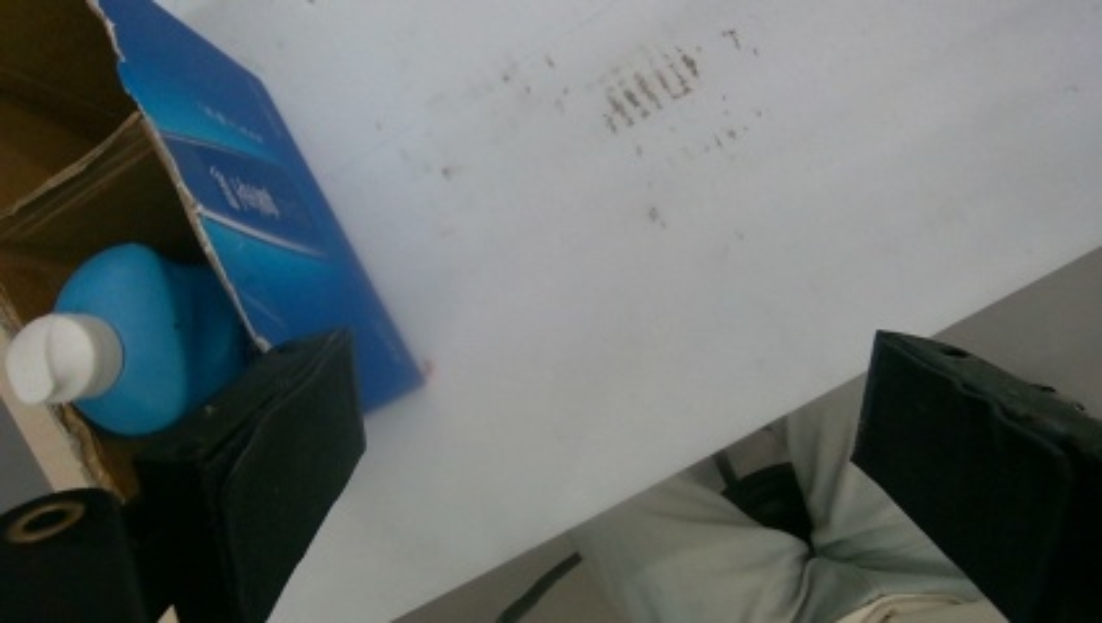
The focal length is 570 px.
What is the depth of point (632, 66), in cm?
38.1
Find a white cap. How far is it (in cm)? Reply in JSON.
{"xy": [58, 354], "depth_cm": 19.9}
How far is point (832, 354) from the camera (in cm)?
37.8
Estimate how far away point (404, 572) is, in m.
0.397
